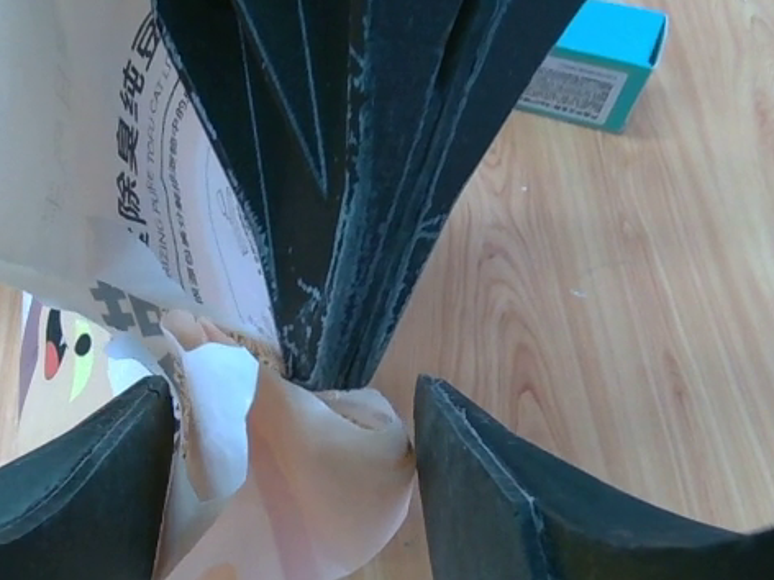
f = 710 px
> Give the horizontal offset in the image from the fingertips to the teal box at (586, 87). Answer in centimetres.
15.7 centimeters right
> After a 40 centimeters push forward along its pointing axis, is the end effector still shy of the teal box? Write 1 for yes and 0 for no.
0
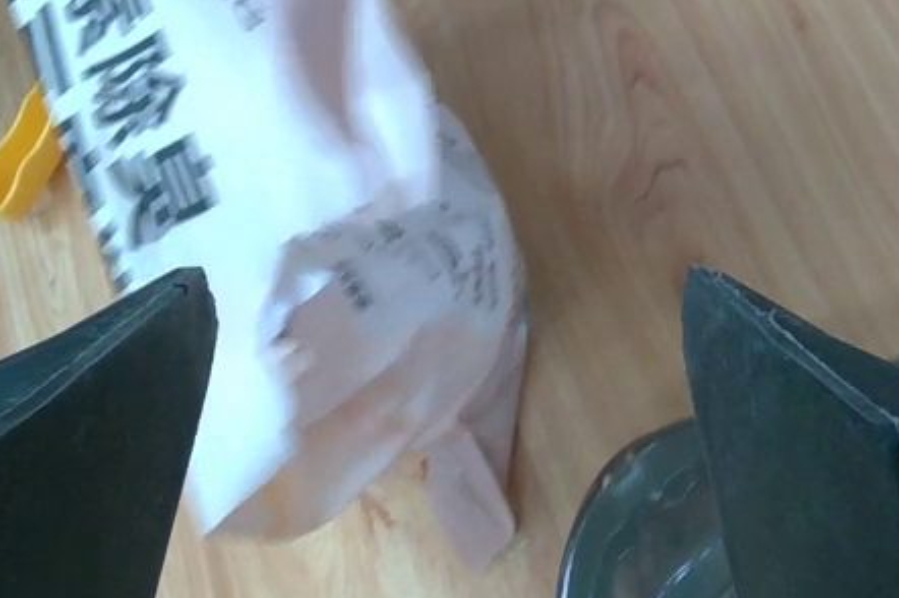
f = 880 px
> Give the horizontal offset in the image from the fingertips to the glossy yellow scoop. Answer in centimetres.
19.9 centimeters left
> After a 10 centimeters push forward along its pointing axis, is the end effector still shy of the glossy yellow scoop? Write 1 for yes and 0 for no.
1
